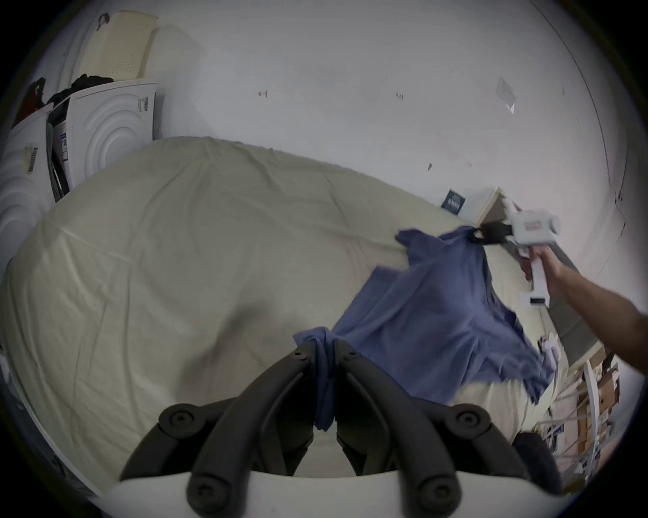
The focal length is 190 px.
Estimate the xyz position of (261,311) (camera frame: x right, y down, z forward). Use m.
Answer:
(-0.073, 0.060, 0.209)

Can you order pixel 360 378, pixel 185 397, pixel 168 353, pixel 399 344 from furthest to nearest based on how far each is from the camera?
pixel 399 344, pixel 168 353, pixel 185 397, pixel 360 378

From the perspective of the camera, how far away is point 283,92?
2.212 ft

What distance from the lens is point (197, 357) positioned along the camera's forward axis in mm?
147

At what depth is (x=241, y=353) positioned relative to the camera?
0.17 meters

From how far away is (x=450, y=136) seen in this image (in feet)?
2.61

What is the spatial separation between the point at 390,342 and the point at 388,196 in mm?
642

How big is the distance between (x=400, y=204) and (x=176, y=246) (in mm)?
716

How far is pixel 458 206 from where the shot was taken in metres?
1.09

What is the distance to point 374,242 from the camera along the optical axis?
0.39m

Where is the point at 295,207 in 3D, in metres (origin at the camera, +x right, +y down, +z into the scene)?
(-0.062, -0.113, 0.401)

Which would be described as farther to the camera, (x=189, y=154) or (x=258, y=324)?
(x=189, y=154)

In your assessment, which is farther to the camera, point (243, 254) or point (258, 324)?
point (243, 254)

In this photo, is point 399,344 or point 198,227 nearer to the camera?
point 399,344

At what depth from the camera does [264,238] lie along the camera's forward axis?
0.30 meters

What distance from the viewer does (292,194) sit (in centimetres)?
44.5

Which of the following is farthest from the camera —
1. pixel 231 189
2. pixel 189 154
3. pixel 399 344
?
pixel 189 154

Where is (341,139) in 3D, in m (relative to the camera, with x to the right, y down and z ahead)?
(0.084, -0.606, 0.840)

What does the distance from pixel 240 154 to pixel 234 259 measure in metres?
0.55

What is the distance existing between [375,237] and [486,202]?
1306mm

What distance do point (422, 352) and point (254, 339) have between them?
0.20 meters

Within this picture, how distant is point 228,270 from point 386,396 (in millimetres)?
234

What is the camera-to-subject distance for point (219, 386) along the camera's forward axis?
0.14 m
